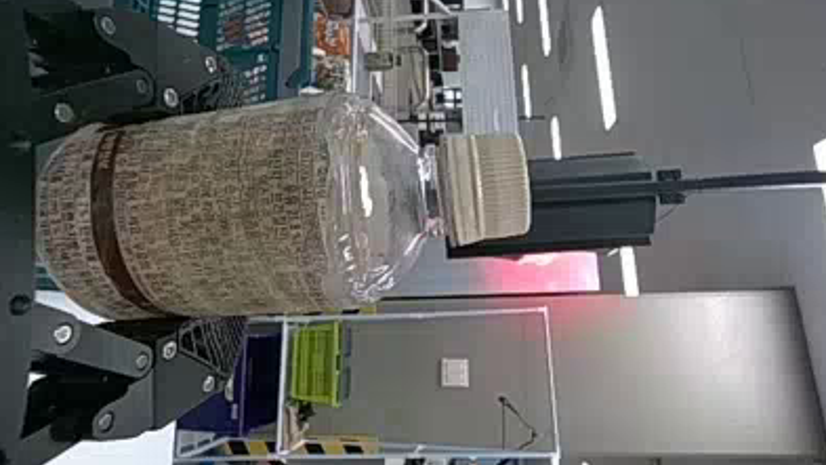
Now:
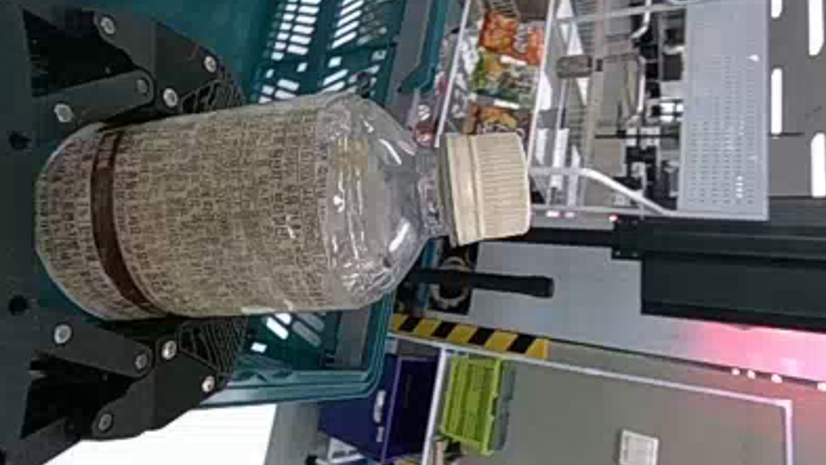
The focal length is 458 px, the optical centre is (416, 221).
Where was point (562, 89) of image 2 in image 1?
[370, 79]
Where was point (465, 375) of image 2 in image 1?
[308, 341]
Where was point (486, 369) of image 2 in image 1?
[326, 332]
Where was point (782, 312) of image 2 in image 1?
[536, 240]
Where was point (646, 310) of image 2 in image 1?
[451, 255]
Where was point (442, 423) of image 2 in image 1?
[292, 389]
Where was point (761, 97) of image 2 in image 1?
[513, 87]
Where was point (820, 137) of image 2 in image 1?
[555, 119]
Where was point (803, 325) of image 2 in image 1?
[548, 247]
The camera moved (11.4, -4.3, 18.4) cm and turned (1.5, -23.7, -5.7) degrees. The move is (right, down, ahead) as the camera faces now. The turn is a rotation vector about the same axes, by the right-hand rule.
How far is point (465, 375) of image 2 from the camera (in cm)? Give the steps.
Same point in image 1: (308, 341)
Lens distortion: small
Without the rotation = (308, 341) rotated by (-1.5, 23.7, 5.7) degrees = (488, 350)
Parallax in y = 350 - 375 = -25 px
Pixels from centre = 350 - 221 = 129 px
Depth = (focal length * move down - pixels from centre * move ahead) / parallax = (458 * (-4.3) - 129 * 18.4) / (-25) = (-1969.4 - 2373.6) / (-25) = -4343 / (-25) = 173.7 cm
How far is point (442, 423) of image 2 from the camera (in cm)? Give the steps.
Same point in image 1: (292, 389)
Lens distortion: small
Without the rotation = (292, 389) rotated by (-1.5, 23.7, 5.7) degrees = (468, 394)
Parallax in y = 394 - 423 = -29 px
Pixels from centre = 394 - 221 = 173 px
Depth = (focal length * move down - pixels from centre * move ahead) / parallax = (458 * (-4.3) - 173 * 18.4) / (-29) = (-1969.4 - 3183.2) / (-29) = -5152.6 / (-29) = 177.7 cm
